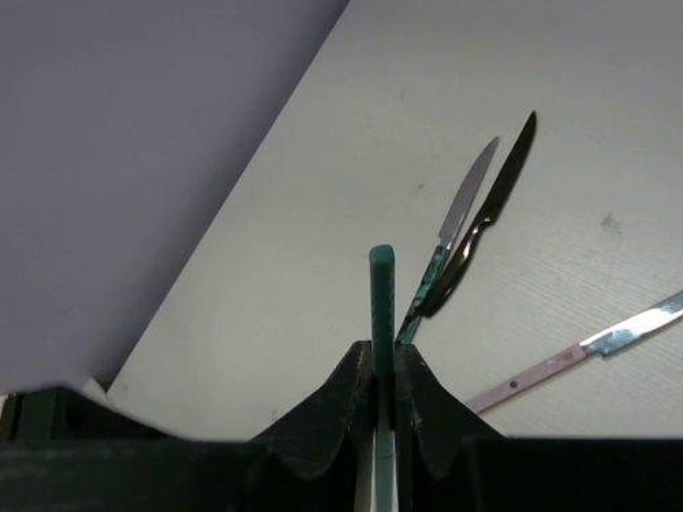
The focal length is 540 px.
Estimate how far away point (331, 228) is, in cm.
58.9
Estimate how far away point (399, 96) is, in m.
0.608
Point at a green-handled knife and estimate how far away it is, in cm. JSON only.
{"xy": [465, 195], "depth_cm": 50.5}
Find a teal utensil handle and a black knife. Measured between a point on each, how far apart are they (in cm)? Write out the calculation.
Teal utensil handle: at (440, 254), depth ≈ 49.2 cm
Black knife: at (504, 182), depth ≈ 48.6 cm
Offset in the image plane ≈ 8.7 cm
Depth offset = 49.2 - 48.6 = 0.6 cm
Straight-line distance = sqrt(offset in the image plane^2 + depth offset^2) = sqrt(8.7^2 + 0.6^2) = 8.7 cm
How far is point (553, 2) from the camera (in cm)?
53.8
